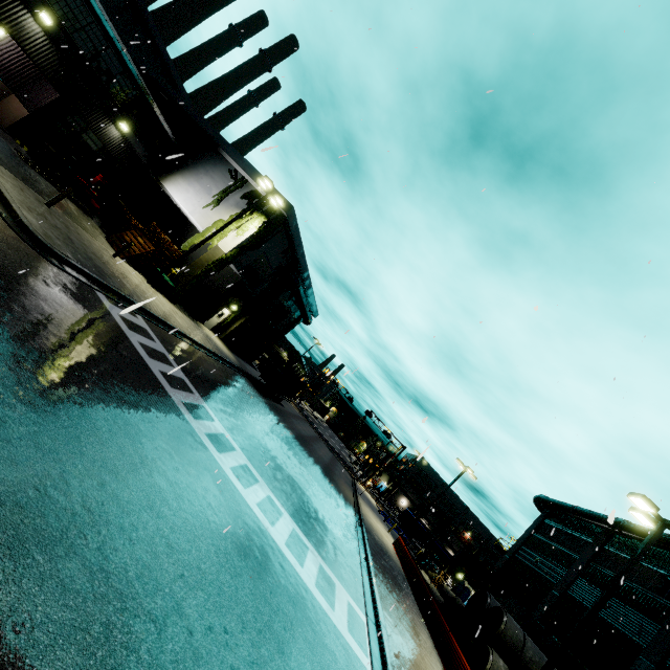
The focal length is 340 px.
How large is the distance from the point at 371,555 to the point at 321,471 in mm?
10114

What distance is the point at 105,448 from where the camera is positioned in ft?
20.0

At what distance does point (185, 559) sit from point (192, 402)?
7078 mm

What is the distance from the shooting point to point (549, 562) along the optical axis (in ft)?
92.7

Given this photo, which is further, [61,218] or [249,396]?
[249,396]

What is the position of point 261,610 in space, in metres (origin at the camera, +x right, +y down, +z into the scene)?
(-1.44, 5.40, 6.55)

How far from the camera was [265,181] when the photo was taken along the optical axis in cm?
2145

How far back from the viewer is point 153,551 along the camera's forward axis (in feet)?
17.3

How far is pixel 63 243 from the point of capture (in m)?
11.9

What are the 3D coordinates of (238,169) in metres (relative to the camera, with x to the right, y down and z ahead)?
(-7.33, -12.56, 25.36)

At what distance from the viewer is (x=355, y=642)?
9195mm

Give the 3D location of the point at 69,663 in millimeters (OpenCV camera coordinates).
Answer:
(-2589, 3201, 3268)

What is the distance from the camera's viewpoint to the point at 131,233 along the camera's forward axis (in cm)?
2125

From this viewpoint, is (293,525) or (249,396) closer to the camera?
(293,525)

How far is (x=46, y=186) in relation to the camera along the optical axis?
16.9 metres

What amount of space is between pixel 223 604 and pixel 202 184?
2662 cm

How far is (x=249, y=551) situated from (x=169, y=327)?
12.8 metres

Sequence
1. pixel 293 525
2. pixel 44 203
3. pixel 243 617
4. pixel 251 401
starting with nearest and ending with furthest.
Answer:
pixel 243 617, pixel 293 525, pixel 44 203, pixel 251 401

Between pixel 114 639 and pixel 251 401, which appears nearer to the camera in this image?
pixel 114 639

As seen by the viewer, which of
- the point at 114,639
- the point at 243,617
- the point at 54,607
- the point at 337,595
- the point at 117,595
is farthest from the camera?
the point at 337,595

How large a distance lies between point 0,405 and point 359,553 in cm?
1748

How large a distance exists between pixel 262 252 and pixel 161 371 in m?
17.0

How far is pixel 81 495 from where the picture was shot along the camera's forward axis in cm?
486
